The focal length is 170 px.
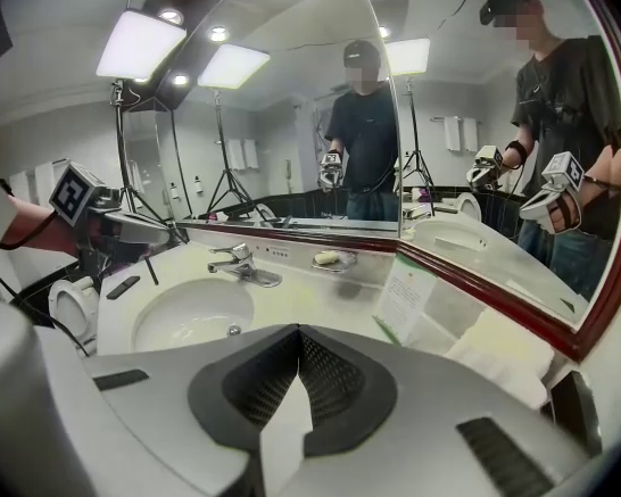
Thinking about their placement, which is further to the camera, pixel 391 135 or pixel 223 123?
pixel 223 123

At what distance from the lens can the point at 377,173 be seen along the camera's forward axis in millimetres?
869

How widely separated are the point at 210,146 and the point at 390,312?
80.84 inches

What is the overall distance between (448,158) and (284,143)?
1.947 meters

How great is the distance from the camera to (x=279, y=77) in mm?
1356

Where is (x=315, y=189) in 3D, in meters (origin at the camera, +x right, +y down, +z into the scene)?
(0.077, -0.832, 2.311)

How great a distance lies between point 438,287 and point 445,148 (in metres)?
2.050

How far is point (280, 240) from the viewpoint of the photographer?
1.791 ft

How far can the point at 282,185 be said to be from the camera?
2.161m

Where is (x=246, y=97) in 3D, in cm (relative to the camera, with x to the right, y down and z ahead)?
(-77.8, -185.8, 156.2)

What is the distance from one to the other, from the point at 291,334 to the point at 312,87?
2.458 m

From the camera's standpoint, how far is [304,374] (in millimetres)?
101

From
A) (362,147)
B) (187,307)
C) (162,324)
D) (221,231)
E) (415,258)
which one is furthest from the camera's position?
(362,147)

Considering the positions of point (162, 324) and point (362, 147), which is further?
point (362, 147)

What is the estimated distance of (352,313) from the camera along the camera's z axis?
1.190 ft

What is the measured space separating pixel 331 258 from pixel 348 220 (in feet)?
2.321

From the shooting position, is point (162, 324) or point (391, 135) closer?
point (162, 324)

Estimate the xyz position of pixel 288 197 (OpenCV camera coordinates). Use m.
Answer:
(-0.295, -0.684, 2.200)

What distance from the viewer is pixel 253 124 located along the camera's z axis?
6.047 ft

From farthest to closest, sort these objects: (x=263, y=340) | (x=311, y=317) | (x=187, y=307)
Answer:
1. (x=187, y=307)
2. (x=311, y=317)
3. (x=263, y=340)

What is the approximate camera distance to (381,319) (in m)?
0.313

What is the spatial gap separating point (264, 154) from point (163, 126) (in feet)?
4.223

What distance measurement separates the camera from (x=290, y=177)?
81.54 inches
